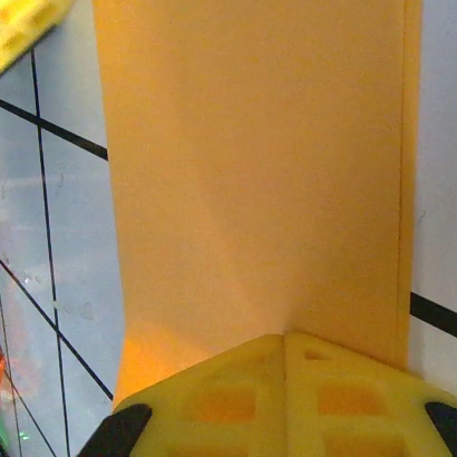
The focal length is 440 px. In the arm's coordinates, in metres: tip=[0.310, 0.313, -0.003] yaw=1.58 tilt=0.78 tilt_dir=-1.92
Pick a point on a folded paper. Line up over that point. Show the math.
Folded paper: pixel (255, 145)
Where the gripper would land: (286, 356)
Offset right in the picture ≈ -0.006 m
Offset up in the picture ≈ 0.045 m
Picture right, in the arm's axes = (cos(yaw), sin(yaw)) = (cos(1.58), sin(1.58)) = (-0.009, 1.000)
Picture up, in the arm's axes = (-sin(yaw), cos(yaw)) = (-1.000, -0.009)
Move = offset right × picture right + offset up × picture up = -0.006 × (-0.009, 1.000) + 0.045 × (-1.000, -0.009) = (-0.045, -0.006) m
Goal = tip + move = (0.310, 0.313) + (-0.045, -0.006) = (0.265, 0.307) m
Distance to move = √((-0.045)² + (-0.006)²) = 0.045 m
Lined up before the move (within 0.02 m)? 0.045 ≥ 0.02, so no
